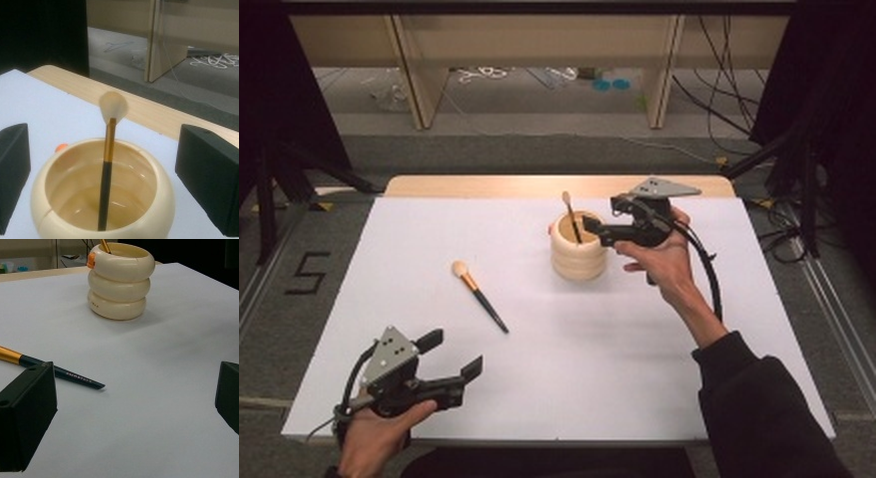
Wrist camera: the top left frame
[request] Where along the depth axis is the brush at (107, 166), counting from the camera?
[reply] 0.184 metres, roughly.
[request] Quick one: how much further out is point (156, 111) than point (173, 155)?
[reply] Around 0.118 metres, I think.
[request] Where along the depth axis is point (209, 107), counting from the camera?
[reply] 1.596 metres.
